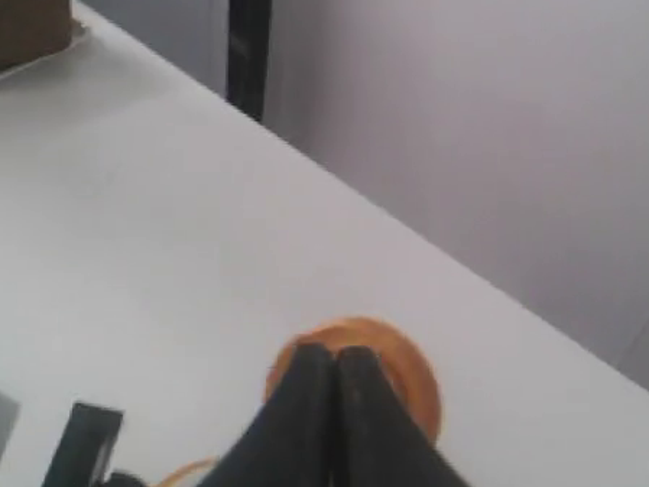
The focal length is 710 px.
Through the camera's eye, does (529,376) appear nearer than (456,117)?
Yes

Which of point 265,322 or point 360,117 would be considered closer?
point 265,322

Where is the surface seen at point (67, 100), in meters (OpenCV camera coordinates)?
(-0.249, -0.139, 0.691)

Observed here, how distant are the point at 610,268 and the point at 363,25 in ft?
1.661

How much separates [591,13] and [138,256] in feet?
1.792

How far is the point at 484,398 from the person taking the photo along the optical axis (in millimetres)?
491

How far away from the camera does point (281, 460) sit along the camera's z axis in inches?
3.22

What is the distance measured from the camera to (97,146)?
25.35 inches

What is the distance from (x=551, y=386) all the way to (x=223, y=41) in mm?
980

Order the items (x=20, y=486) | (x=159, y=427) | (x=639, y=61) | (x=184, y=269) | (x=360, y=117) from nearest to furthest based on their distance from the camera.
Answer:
1. (x=20, y=486)
2. (x=159, y=427)
3. (x=184, y=269)
4. (x=639, y=61)
5. (x=360, y=117)

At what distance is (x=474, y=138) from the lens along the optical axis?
0.967 metres

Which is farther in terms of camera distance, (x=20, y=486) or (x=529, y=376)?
(x=529, y=376)

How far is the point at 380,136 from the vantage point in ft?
3.736

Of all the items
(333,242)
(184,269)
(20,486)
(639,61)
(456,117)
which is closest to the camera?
(20,486)

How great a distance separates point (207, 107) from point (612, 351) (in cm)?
59.7

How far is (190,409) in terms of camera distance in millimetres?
456

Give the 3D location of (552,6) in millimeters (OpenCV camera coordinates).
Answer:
(258, -268, 795)

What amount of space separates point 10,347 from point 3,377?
0.024 m

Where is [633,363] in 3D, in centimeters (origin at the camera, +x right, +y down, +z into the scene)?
(38.6, 14.9, 89.9)

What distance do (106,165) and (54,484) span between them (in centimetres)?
41.1

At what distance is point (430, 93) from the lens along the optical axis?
1.006 m

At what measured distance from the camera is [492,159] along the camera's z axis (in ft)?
3.132

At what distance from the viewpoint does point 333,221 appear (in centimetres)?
61.2
